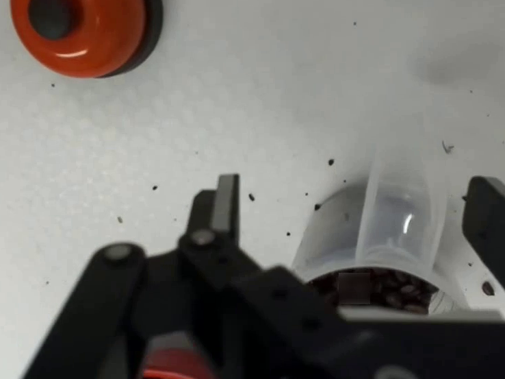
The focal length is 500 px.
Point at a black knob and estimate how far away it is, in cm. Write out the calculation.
Pixel: (52, 14)
Opposite edges: (28, 13), (76, 13)
Size in pixels = 76 - 28 = 48 px
Actual size ~ 2.2 cm
Depth = focal length * actual size / size in pixels = 500 * 2.2 / 48 = 22.9 cm
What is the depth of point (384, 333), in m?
0.088
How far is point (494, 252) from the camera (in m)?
0.147
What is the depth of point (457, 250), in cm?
26.4
